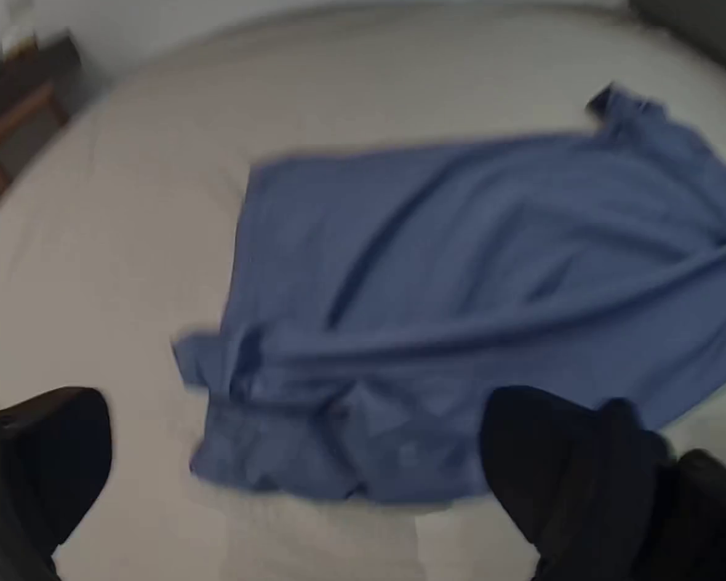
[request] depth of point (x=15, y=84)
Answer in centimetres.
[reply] 57.3
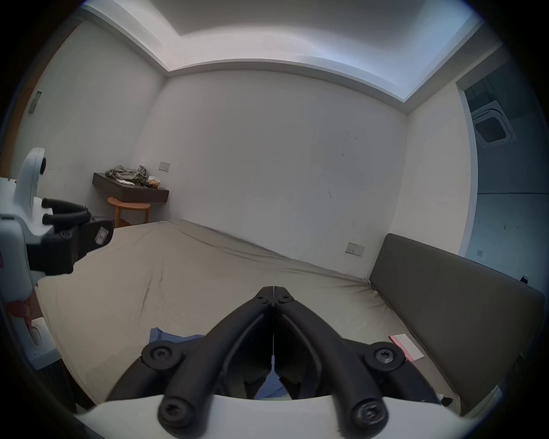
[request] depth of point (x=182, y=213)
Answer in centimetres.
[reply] 156.4
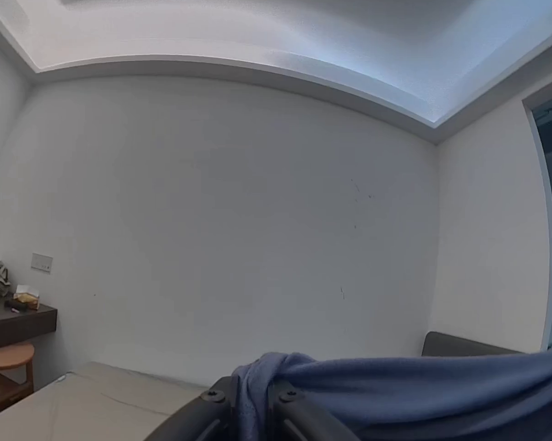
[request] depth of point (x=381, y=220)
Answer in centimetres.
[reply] 153.7
